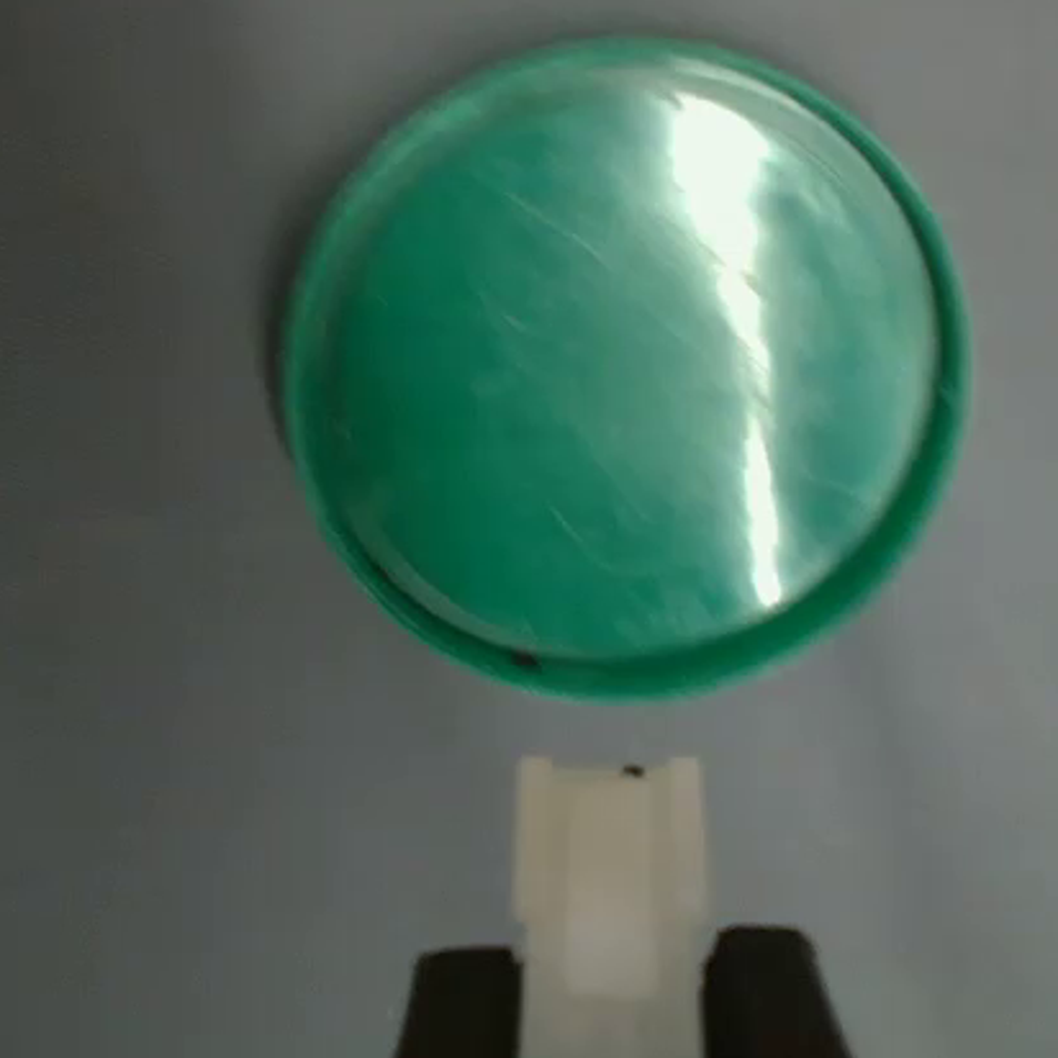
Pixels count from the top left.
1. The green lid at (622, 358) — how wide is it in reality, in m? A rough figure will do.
0.09
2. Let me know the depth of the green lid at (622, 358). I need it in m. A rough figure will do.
0.20
